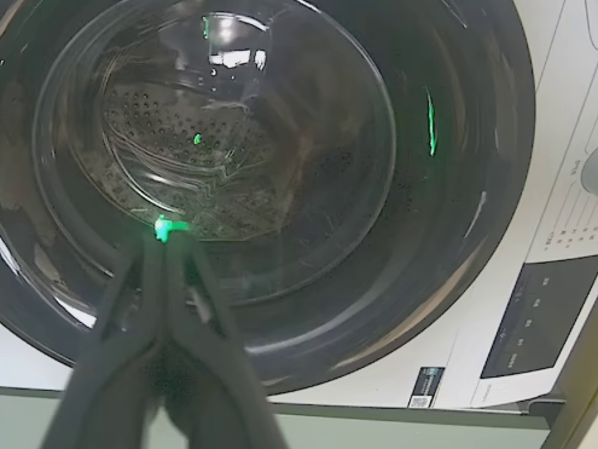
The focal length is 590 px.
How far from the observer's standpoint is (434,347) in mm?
648

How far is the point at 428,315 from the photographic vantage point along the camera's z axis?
0.561 metres

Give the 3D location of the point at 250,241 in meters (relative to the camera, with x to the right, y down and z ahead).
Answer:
(-0.046, 0.016, 0.557)

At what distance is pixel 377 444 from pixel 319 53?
0.505 metres

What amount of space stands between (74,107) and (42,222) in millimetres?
111

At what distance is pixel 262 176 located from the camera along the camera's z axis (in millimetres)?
518

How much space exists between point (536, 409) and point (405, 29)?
0.510 metres

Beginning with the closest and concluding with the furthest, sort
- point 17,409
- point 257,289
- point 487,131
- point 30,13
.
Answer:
point 30,13
point 487,131
point 257,289
point 17,409

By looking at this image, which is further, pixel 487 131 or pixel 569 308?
pixel 569 308

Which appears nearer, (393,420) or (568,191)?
(568,191)

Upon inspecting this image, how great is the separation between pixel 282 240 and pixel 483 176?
0.178 metres

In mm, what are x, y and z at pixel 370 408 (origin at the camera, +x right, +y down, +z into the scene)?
(76, 206, 718)

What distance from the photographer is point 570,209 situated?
55.2 centimetres

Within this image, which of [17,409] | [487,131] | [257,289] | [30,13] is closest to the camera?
[30,13]

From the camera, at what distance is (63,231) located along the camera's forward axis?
1.677 feet

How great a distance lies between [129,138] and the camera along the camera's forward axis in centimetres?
48.9

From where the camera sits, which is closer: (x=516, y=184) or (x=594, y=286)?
(x=516, y=184)

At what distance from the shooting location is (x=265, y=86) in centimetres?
46.7

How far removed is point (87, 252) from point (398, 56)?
12.38 inches

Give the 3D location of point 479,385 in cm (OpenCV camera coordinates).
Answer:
(18.5, 16.9, 69.5)

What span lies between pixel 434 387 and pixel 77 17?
52.7 cm

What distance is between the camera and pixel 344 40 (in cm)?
43.4

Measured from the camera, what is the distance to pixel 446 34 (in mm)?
406
